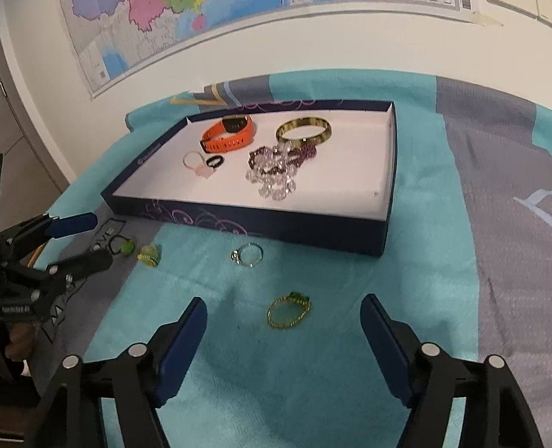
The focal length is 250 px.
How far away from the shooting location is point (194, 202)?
17.6 cm

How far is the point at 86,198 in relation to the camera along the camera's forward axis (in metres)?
0.33

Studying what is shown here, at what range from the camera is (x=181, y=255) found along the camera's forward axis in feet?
0.62

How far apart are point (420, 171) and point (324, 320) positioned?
0.499 feet

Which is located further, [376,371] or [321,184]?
[321,184]

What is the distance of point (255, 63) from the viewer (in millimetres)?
362

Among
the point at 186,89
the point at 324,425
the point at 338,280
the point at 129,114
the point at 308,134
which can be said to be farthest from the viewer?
the point at 129,114

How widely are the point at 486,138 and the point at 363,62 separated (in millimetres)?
201

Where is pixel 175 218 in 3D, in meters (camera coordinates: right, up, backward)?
(-0.087, 0.006, -0.206)

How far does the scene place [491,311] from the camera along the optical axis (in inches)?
3.82

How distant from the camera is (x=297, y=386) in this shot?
105 millimetres

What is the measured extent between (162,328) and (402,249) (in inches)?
5.49

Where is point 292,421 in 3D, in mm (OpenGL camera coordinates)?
(7, -94, -93)

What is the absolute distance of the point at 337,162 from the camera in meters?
0.22

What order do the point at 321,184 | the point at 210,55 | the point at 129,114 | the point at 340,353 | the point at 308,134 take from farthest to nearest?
1. the point at 129,114
2. the point at 210,55
3. the point at 308,134
4. the point at 321,184
5. the point at 340,353

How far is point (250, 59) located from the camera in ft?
1.18

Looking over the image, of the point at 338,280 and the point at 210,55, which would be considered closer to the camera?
the point at 338,280

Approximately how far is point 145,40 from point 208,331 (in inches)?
22.60

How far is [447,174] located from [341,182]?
9.7cm

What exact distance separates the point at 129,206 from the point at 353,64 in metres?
0.35

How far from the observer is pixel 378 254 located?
14.3 cm

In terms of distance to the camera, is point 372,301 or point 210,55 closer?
point 372,301

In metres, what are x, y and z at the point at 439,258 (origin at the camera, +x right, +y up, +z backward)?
(0.101, -0.021, -0.131)
